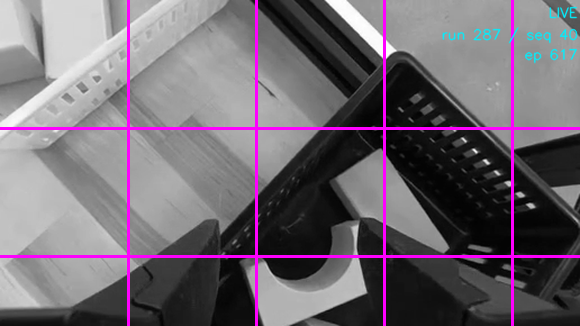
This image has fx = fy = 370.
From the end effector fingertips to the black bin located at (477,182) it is 11.2 cm.
